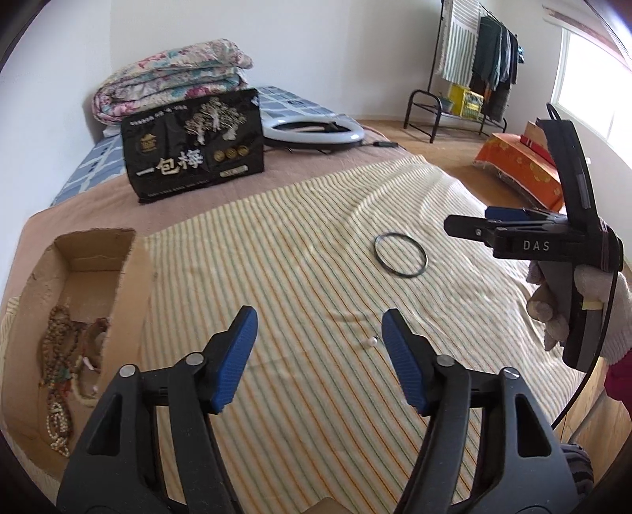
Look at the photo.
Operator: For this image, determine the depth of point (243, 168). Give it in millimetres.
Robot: It's 378 millimetres away.
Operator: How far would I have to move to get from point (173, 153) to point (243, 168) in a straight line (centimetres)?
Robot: That's roughly 12.1 centimetres.
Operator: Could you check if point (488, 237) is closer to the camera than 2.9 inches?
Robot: no
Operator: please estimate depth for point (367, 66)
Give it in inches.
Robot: Looks like 58.1 inches.
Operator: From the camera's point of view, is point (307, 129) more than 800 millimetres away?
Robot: no
